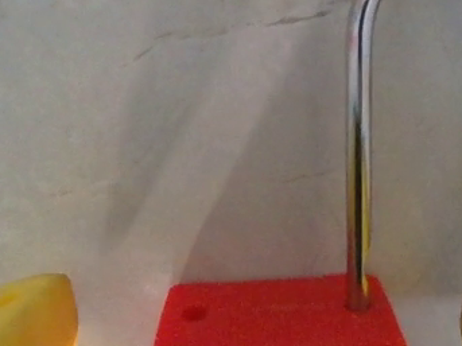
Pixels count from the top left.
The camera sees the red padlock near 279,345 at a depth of 0.08 meters.
